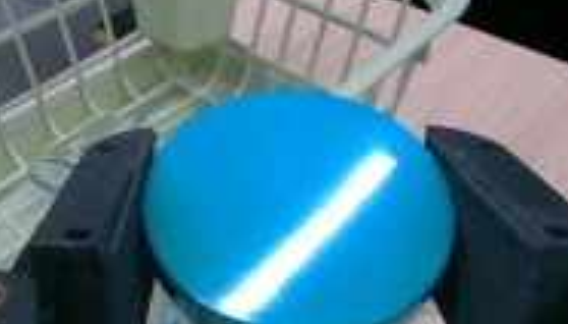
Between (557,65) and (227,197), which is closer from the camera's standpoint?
(227,197)

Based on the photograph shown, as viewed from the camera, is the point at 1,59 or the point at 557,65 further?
the point at 1,59

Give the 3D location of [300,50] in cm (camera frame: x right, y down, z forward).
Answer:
(1.2, -8.8, 52.2)

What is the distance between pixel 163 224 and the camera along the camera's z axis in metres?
0.080

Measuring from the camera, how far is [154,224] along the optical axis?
0.080 m

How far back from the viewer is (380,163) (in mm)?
89

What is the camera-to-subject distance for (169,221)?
0.263 feet

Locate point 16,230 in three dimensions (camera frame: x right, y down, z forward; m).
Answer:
(-0.148, 0.038, 0.359)

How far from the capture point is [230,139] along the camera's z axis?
0.089 m

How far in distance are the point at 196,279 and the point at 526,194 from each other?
0.041 m

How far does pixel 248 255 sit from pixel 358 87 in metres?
0.190

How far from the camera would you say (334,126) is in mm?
92

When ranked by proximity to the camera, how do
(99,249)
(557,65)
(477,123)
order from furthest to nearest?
(557,65)
(477,123)
(99,249)

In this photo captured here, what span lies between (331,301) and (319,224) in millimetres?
10

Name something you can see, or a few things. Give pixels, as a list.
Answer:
- clear glass jug [294, 209]

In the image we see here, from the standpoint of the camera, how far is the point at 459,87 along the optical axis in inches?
20.24

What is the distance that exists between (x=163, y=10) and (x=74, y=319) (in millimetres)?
345

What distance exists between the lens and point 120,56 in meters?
0.439
